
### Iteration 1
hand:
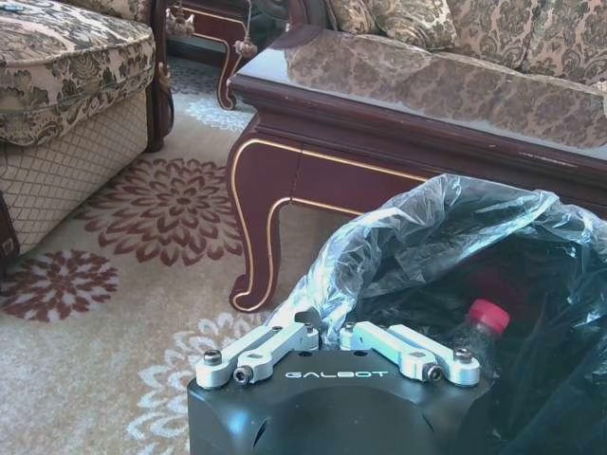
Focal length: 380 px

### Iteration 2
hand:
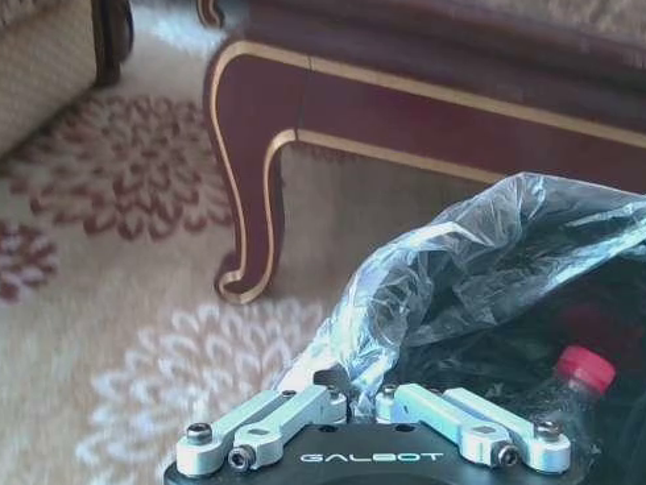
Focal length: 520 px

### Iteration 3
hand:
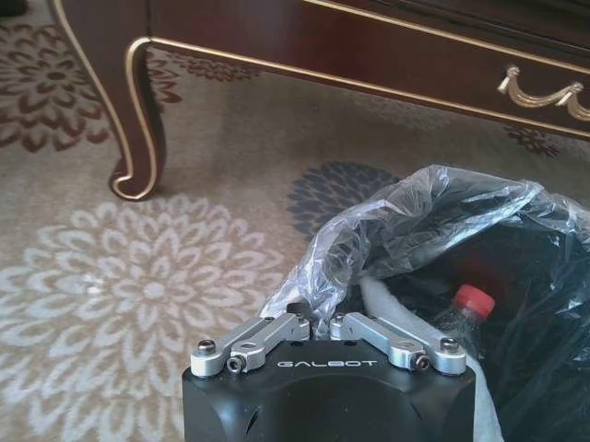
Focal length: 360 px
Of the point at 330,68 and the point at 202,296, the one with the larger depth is the point at 202,296.
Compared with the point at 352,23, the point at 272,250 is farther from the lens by 0.22 m.
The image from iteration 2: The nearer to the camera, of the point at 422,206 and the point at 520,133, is the point at 520,133.
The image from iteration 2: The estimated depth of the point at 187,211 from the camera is 1.00 m.
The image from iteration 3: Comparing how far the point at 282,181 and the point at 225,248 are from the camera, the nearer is the point at 225,248.
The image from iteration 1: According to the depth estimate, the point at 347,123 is 0.56 m from the camera.
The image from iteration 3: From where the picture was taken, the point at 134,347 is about 0.51 m away.
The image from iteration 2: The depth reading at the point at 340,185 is 1.18 m.
